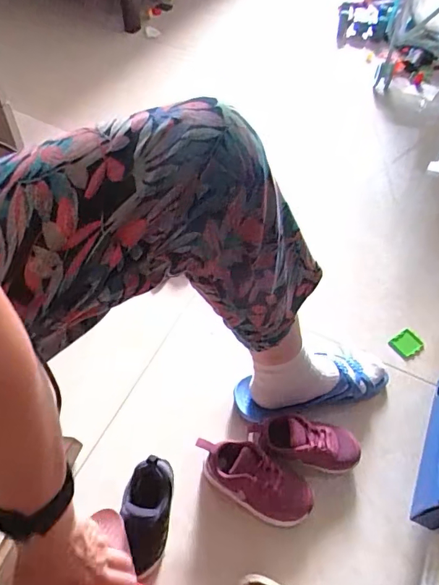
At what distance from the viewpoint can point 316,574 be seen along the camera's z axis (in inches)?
24.37

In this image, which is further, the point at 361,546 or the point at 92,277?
the point at 361,546

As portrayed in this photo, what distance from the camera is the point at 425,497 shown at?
578 millimetres

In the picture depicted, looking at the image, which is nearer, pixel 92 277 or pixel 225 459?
pixel 92 277

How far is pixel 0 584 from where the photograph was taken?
1.880 ft

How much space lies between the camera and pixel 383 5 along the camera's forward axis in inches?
61.66

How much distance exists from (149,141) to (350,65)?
4.772ft

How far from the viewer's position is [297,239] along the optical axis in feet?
1.80

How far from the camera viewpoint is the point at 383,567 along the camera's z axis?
0.62 meters

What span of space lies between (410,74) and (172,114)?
54.33 inches

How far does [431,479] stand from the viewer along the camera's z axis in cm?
58.2

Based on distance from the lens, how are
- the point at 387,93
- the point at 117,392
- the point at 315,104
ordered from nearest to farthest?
the point at 117,392 < the point at 387,93 < the point at 315,104

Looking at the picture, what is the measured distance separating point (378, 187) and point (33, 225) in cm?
154.4

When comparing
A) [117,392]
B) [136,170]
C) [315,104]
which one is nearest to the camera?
[136,170]

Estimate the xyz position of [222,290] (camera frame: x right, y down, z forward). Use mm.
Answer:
(4, -2, 498)

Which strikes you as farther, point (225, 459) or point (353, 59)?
point (353, 59)

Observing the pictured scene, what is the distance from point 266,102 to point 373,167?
0.46m

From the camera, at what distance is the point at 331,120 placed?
63.84 inches

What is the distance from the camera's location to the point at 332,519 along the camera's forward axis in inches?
26.08

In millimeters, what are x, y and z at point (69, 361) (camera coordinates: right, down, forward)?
(-226, 104, 686)

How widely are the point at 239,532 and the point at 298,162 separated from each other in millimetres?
1334

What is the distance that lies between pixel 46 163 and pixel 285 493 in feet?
1.69

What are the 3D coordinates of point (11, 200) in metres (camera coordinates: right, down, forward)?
(-0.165, -0.073, 0.362)
